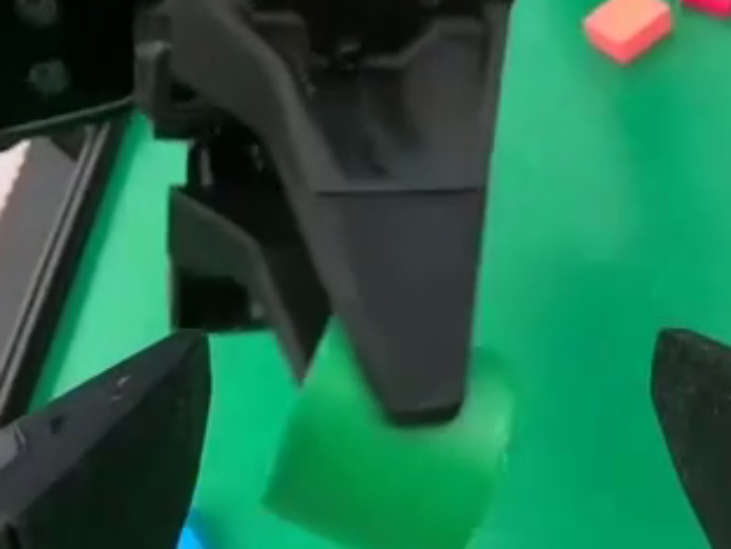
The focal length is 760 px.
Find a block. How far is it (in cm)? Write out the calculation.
Pixel: (629, 22)
Opposite edges: (597, 47), (659, 0)
Size in pixels = √((659 − 597)² + (47 − 0)²) = 78 px
Real size ≈ 3.7 cm
Distance = focal length × real size / size in pixels = 760 × 3.7 / 78 = 36.1 cm
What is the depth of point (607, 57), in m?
0.390
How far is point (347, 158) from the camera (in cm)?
11.9
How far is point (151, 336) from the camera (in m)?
0.442
